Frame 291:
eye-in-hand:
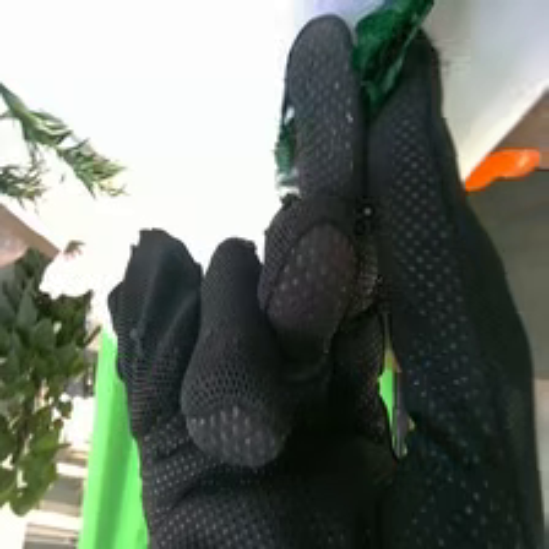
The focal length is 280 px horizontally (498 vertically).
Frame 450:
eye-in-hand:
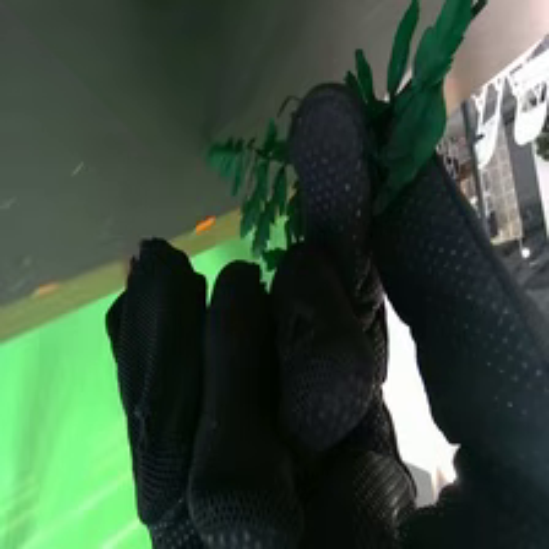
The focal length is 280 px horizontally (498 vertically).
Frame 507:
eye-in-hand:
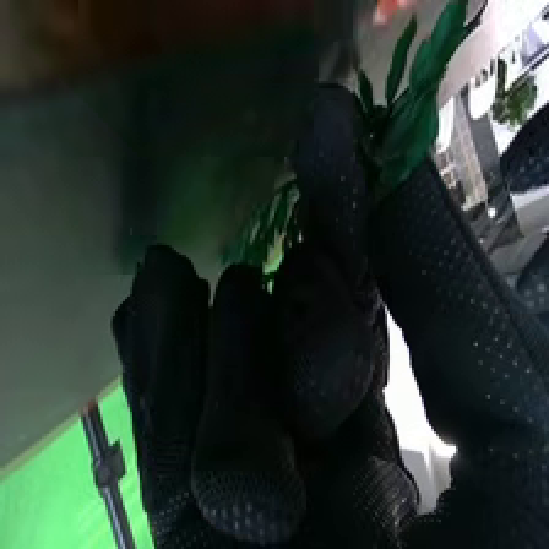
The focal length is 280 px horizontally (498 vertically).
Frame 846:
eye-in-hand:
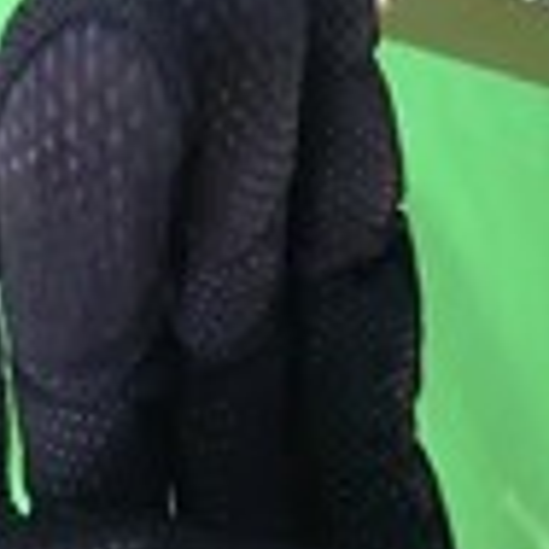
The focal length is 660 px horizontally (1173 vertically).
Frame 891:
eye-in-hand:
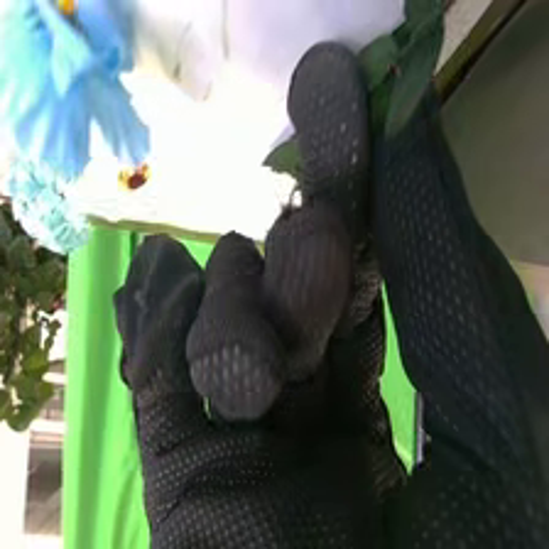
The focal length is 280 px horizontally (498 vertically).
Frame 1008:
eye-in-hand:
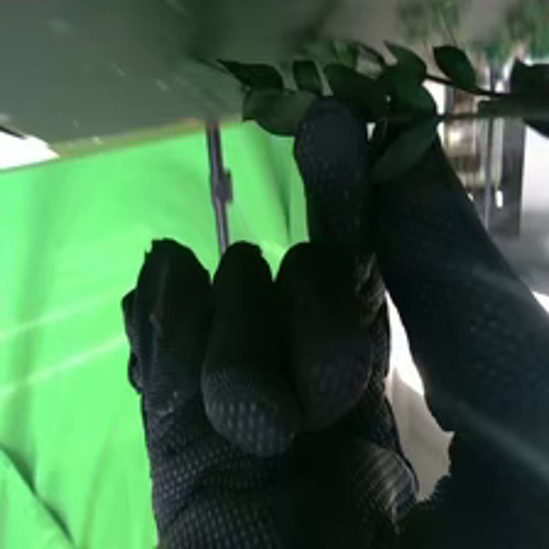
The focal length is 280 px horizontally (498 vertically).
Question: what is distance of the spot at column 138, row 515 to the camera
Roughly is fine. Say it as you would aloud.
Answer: One hundred thirty centimetres.

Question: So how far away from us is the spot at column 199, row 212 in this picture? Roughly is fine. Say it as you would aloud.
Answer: One hundred twenty-five centimetres.

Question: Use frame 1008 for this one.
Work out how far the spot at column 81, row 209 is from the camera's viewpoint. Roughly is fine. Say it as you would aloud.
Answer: One hundred four centimetres.

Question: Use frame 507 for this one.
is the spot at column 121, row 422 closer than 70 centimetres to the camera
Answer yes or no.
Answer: No.

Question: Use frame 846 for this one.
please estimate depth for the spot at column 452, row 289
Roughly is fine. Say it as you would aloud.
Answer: One hundred twenty-three centimetres.

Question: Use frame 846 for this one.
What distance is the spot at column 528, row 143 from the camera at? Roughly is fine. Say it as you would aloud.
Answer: One hundred twenty-one centimetres.

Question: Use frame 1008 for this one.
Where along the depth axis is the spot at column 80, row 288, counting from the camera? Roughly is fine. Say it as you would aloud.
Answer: One hundred eight centimetres.

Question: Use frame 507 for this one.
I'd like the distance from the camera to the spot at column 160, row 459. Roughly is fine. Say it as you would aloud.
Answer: Eight centimetres.

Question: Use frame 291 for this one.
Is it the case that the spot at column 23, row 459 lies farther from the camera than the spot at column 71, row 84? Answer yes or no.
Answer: Yes.

